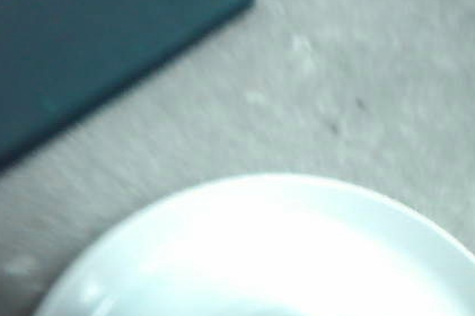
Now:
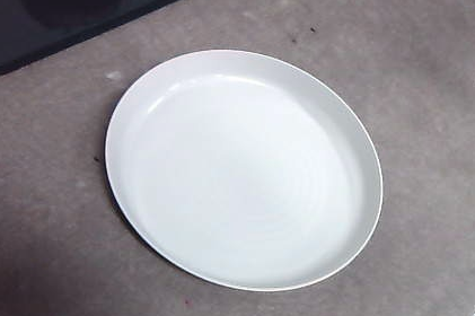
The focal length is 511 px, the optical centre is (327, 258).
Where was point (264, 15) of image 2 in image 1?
[280, 93]
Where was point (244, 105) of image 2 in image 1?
[271, 274]
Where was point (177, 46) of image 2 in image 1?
[138, 181]
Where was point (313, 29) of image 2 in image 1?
[360, 104]
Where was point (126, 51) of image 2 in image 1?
[42, 210]
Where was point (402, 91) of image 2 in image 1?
out of view
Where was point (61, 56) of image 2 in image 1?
out of view
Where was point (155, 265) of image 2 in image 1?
out of view
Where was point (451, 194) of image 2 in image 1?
out of view
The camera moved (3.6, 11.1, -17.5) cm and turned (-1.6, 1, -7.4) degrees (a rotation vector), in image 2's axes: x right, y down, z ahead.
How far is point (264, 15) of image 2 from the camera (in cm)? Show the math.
In image 1: (280, 93)
Lens distortion: small
Without the rotation = (280, 93) rotated by (1.6, -1, 7.4) degrees = (293, 72)
Parallax in y = 72 - 15 = 57 px
Pixels from centre = 72 - 258 = -186 px
Depth = (focal length × move down - pixels from centre × move ahead) / parallax = (511 × 11.1 - (-186) × (-17.5)) / 57 = (5672.1 - 3255) / 57 = 2417.1 / 57 = 42.4 cm
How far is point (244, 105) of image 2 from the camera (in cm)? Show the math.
In image 1: (271, 274)
Lens distortion: small
Without the rotation = (271, 274) rotated by (1.6, -1, 7.4) degrees = (261, 252)
Parallax in y = 252 - 105 = 147 px
Pixels from centre = 252 - 258 = -6 px
Depth = (focal length × move down - pixels from centre × move ahead) / parallax = (511 × 11.1 - (-6) × (-17.5)) / 147 = (5672.1 - 105) / 147 = 5567.1 / 147 = 37.9 cm
